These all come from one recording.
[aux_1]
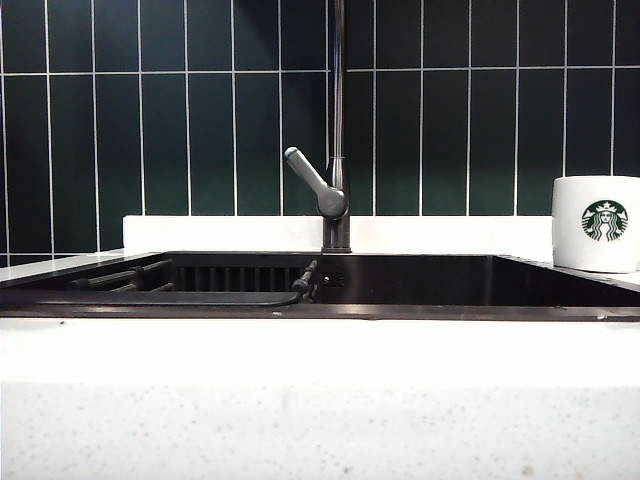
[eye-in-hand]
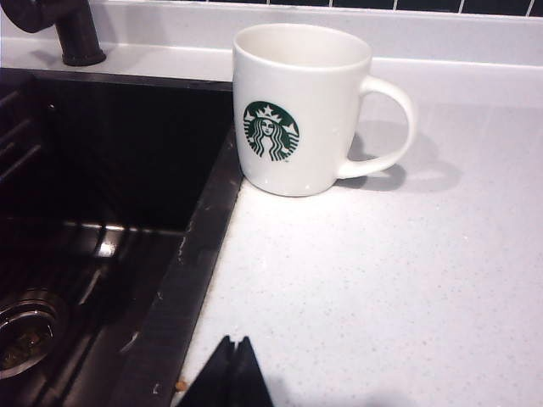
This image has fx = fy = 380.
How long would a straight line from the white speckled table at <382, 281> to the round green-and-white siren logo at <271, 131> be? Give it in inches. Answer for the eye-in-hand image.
4.3
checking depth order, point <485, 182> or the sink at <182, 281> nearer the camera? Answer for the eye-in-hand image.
sink at <182, 281>
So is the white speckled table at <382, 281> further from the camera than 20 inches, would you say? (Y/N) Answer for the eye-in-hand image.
N
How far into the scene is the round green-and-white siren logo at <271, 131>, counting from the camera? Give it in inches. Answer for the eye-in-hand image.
9.4
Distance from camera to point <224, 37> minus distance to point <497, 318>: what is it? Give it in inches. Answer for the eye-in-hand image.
12.0
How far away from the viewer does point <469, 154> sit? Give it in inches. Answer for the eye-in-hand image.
12.5
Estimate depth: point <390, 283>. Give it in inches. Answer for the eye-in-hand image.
8.4
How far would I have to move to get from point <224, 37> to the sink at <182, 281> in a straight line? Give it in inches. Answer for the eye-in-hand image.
15.3
